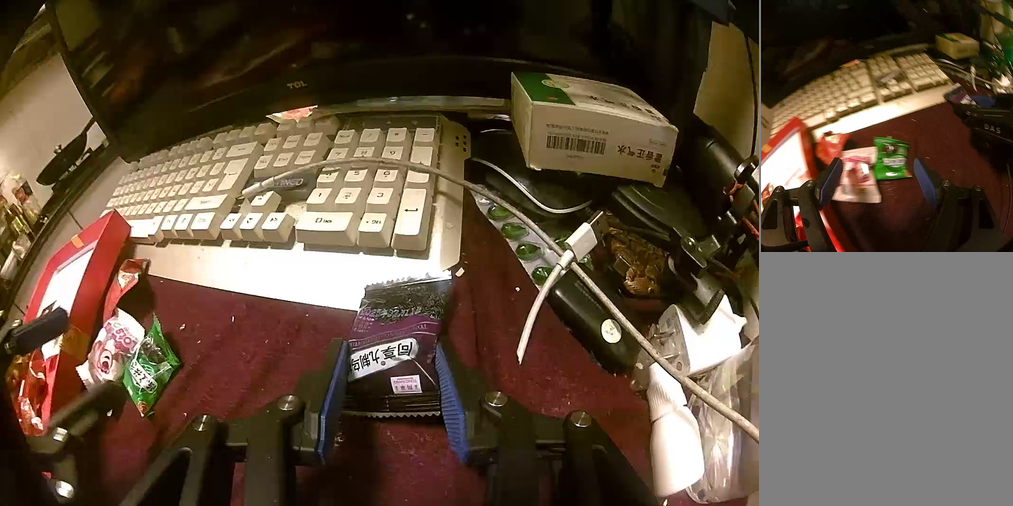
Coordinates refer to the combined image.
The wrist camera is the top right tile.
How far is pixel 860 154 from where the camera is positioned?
6.04 inches

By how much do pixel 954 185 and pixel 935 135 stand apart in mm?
106

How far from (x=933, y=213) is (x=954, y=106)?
6.57 inches

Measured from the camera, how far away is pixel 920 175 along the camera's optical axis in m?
0.096

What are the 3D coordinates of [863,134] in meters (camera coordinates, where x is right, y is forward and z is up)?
(-0.038, 0.191, -0.014)

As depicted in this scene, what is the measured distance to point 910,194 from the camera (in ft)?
0.428

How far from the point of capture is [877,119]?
0.659 feet

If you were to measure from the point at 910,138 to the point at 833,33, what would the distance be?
0.822ft

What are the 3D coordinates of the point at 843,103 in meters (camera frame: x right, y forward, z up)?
(-0.080, 0.210, 0.043)

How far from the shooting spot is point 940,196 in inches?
2.49

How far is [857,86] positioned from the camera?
22.4 centimetres

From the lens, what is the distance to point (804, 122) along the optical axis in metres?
0.202

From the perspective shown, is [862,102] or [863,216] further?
[862,102]

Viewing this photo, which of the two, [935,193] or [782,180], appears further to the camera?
[782,180]

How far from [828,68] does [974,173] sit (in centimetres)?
34.7

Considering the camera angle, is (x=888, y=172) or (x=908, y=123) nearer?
(x=888, y=172)

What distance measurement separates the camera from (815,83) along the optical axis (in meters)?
0.247
